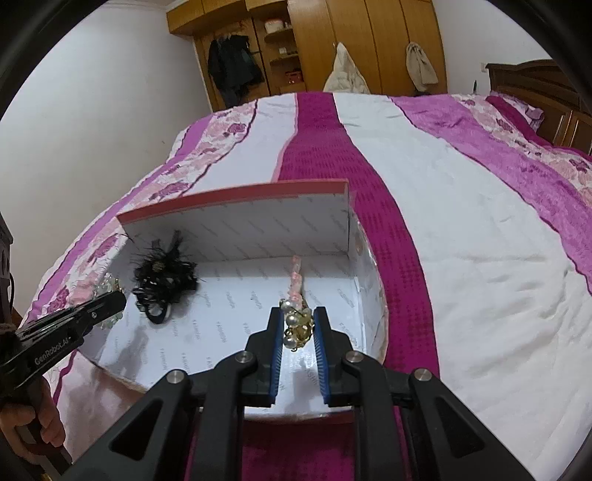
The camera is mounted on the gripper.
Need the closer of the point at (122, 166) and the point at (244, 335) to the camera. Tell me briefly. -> Should be the point at (244, 335).
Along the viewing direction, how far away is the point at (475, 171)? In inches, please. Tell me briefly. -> 12.8in from the camera.
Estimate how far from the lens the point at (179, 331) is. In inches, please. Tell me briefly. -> Around 7.3in.
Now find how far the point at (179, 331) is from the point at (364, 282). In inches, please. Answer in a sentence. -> I get 6.7in.
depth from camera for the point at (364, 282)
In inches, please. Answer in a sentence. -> It's about 6.7in away.
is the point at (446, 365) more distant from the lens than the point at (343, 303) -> No
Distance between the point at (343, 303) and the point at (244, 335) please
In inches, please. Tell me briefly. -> 3.4in
